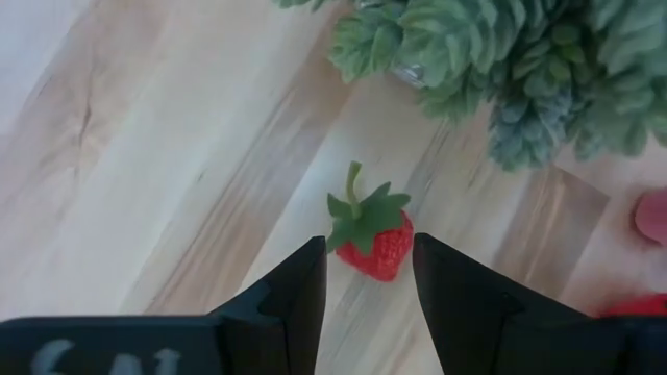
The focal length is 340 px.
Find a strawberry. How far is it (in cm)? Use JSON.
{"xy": [377, 240], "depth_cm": 14.9}
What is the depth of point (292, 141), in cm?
16.0
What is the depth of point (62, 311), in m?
0.156
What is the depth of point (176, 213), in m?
0.158
